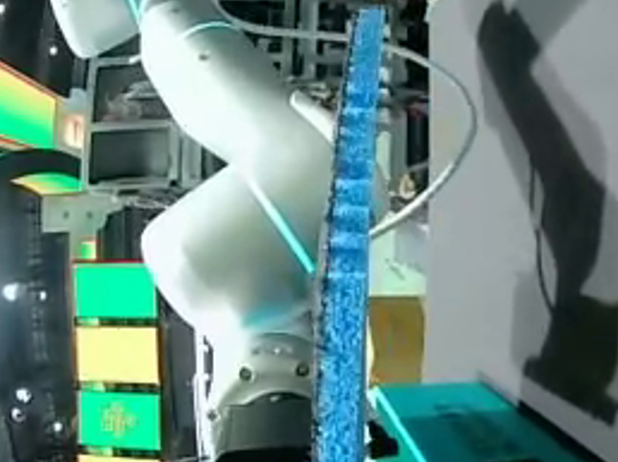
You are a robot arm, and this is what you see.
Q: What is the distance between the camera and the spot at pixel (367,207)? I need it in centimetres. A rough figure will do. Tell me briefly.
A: 9 cm from the camera.
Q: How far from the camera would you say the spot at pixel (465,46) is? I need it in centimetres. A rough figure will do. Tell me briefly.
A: Roughly 69 cm from the viewpoint.
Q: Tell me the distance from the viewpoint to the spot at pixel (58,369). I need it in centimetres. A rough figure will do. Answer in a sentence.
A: I'd say 638 cm.
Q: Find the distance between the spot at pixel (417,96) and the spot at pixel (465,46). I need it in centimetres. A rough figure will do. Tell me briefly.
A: About 202 cm.
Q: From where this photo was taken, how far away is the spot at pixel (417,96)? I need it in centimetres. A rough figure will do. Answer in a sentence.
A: I'd say 263 cm.
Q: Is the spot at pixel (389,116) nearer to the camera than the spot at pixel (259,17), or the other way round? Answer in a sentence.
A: The spot at pixel (259,17) is closer.
